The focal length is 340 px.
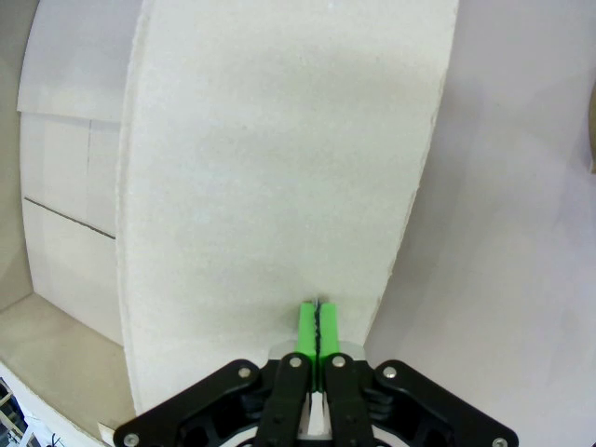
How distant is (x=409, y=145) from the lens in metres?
0.123

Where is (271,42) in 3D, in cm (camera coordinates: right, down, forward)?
(-0.9, -6.4, 10.1)

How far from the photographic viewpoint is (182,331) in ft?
0.451

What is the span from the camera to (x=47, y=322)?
11.15 inches

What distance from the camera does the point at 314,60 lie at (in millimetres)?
105

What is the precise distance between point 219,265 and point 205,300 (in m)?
0.018

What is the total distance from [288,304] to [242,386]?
5.4cm

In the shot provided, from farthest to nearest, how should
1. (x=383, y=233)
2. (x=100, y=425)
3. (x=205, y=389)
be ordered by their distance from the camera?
(x=100, y=425)
(x=383, y=233)
(x=205, y=389)

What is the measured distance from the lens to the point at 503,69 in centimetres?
15.5

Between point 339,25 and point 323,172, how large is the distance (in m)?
0.055

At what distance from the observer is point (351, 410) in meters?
0.077

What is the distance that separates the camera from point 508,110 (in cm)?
16.2

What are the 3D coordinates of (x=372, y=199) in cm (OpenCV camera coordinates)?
(2.9, -1.3, 13.0)

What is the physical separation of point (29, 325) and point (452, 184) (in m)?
0.421

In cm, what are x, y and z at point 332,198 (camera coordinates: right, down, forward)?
(1.3, -1.2, 12.6)

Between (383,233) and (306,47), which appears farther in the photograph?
(383,233)

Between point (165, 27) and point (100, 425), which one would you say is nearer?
point (165, 27)

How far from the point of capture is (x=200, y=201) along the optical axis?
11.8 centimetres

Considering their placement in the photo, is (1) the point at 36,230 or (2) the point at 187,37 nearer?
(2) the point at 187,37

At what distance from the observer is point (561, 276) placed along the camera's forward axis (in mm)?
182

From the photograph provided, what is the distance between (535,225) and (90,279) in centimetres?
37.1

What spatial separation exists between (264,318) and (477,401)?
21.5 cm

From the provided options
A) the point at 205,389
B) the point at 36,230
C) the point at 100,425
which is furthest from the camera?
the point at 36,230
